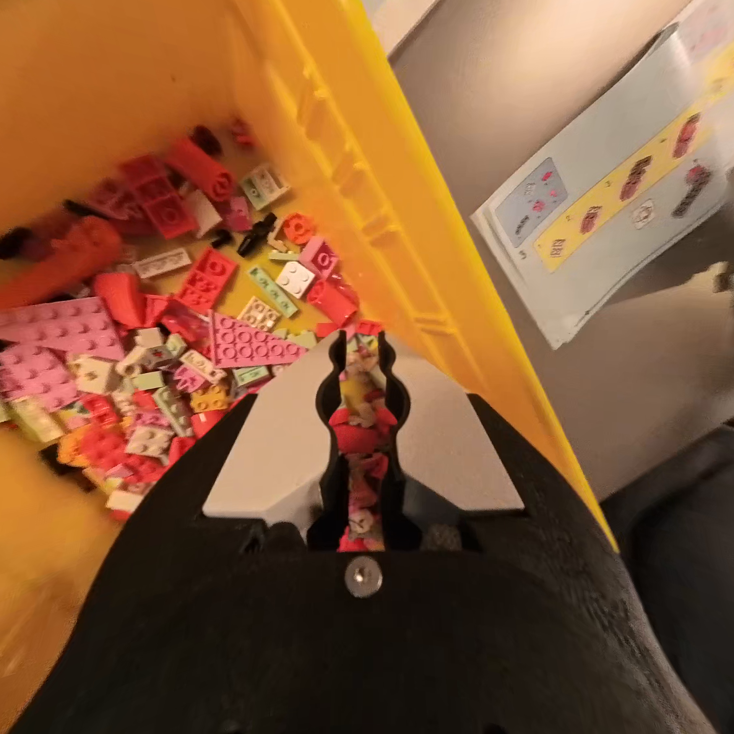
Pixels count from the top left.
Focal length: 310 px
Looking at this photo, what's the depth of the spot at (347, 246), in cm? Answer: about 15.7 cm
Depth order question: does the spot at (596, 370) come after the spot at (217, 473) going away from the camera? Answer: yes
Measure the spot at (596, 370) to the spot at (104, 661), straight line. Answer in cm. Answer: about 32.1 cm
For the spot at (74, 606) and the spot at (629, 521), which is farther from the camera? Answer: the spot at (629, 521)
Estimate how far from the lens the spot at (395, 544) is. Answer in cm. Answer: about 21.9 cm
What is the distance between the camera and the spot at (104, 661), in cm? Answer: about 4.4 cm
